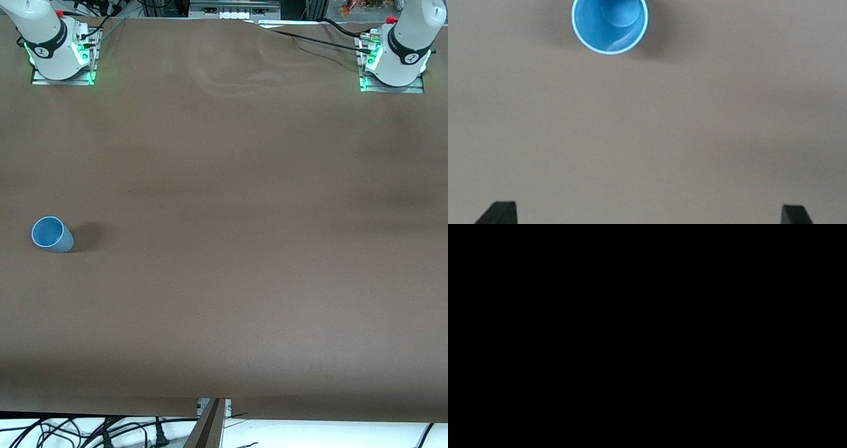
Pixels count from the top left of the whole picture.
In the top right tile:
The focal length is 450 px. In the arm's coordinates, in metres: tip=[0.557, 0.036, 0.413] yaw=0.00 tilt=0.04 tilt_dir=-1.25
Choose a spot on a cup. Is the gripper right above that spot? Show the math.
Cup: at (609, 17)
Where the gripper would land: (667, 46)
Error right in the picture ~ -0.071 m
Error up in the picture ~ 0.040 m
Picture right, in the arm's axes = (cos(yaw), sin(yaw)) = (cos(0.00), sin(0.00)) = (1.000, 0.000)
Picture up, in the arm's axes = (-sin(yaw), cos(yaw)) = (0.000, 1.000)
Move = error right * picture right + error up * picture up = -0.071 * (1.000, 0.000) + 0.040 * (0.000, 1.000) = (-0.071, 0.040) m
Target = tip + move = (0.557, 0.036) + (-0.071, 0.040) = (0.486, 0.076) m
Length of the move = sqrt((-0.071)**2 + 0.040**2) = 0.081 m
Lined up (within 0.02 m)? 0.081 >= 0.02, so no
